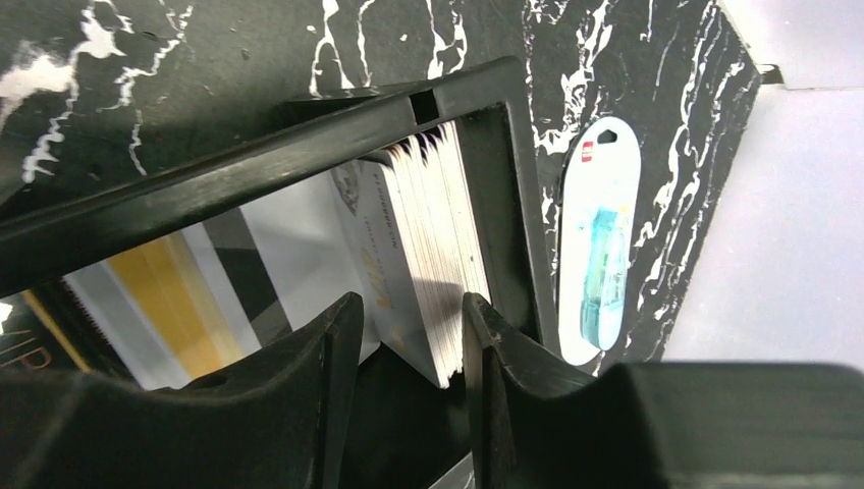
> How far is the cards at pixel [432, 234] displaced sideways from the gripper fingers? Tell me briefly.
I'd say 0.8 centimeters to the right.
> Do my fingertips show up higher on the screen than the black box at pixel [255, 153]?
No.
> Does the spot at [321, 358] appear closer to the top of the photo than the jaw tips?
No.
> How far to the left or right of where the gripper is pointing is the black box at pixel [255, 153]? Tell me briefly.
Roughly 2.6 centimeters to the left for the black box at pixel [255, 153].
